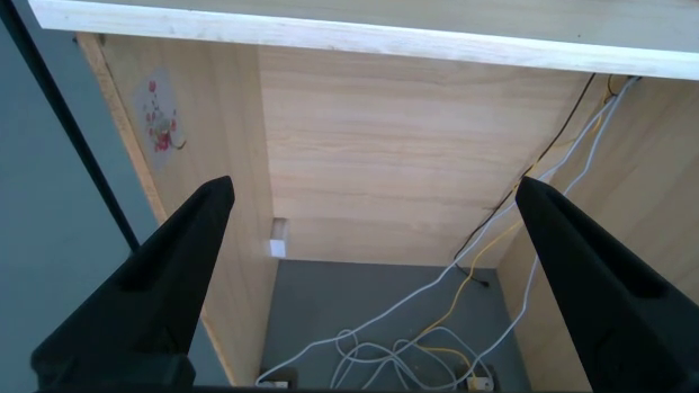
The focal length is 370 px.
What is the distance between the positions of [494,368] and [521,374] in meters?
0.07

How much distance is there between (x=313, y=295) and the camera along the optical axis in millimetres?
1126

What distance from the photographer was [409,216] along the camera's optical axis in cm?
106.8

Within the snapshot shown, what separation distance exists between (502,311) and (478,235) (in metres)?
0.24

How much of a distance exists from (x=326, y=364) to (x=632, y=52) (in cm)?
96.6

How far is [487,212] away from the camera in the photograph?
1.06 m

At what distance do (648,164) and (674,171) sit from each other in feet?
0.17

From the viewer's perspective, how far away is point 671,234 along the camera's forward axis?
655 millimetres

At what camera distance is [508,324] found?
1114 millimetres

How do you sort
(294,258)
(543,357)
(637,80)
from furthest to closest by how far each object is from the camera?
(294,258) → (543,357) → (637,80)

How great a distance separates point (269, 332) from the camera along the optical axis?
1043mm

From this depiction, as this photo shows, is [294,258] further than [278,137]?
Yes

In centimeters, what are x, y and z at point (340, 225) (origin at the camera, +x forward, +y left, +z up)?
(108.8, 2.4, -8.6)

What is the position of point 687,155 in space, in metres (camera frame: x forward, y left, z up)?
(0.638, -0.556, 0.067)

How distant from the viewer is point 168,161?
372mm

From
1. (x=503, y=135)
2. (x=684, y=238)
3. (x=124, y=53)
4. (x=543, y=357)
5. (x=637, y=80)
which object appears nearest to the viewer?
(x=124, y=53)

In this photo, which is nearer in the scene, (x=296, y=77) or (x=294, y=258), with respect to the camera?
(x=296, y=77)

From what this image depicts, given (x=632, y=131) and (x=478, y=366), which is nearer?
(x=632, y=131)

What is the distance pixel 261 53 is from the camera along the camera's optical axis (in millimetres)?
744

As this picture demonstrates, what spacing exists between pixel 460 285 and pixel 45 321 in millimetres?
1206

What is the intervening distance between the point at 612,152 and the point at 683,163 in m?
0.15

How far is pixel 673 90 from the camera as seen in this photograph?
2.194 ft

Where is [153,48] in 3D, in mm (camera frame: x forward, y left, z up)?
(336, 168, 127)
